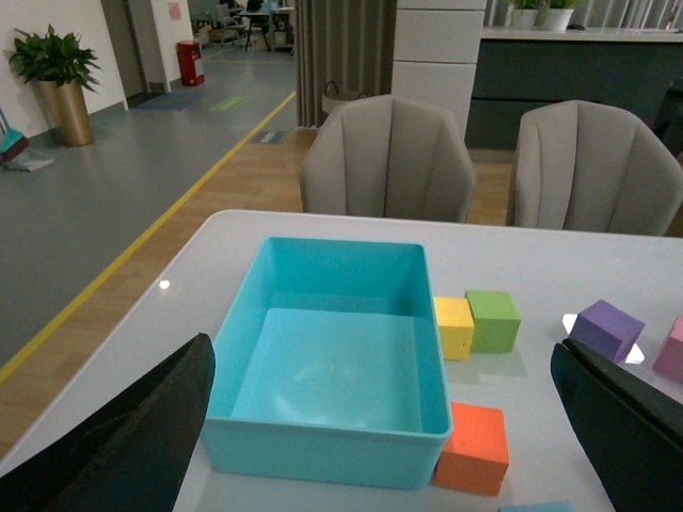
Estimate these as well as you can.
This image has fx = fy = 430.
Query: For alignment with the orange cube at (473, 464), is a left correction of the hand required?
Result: No
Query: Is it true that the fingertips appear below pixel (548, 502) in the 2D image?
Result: No
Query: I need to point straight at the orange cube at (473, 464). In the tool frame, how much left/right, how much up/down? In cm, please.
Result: Right by 11.6 centimeters and down by 29.5 centimeters
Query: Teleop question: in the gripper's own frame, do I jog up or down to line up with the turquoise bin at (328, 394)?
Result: Down
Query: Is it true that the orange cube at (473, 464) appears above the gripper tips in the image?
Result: No
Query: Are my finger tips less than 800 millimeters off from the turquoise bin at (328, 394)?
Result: Yes
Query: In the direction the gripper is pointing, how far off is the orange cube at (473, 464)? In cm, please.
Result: Roughly 17.2 centimeters
